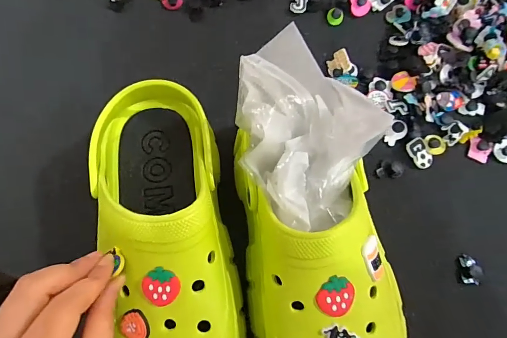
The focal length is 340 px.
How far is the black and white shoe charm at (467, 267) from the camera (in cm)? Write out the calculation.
Edges: (467, 254), (467, 285)
Real size ≈ 2.8 cm
Apparent size = 285 - 254 = 31 px
Depth = focal length * real size / apparent size = 340 * 2.8 / 31 = 30.7 cm
